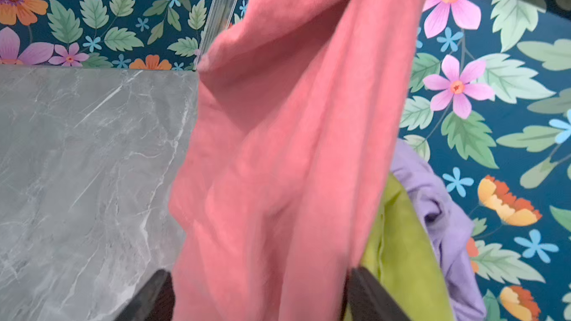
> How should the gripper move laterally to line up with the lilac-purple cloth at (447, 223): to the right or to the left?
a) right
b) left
a) right
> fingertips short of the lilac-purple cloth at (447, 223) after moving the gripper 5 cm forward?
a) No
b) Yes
b) Yes
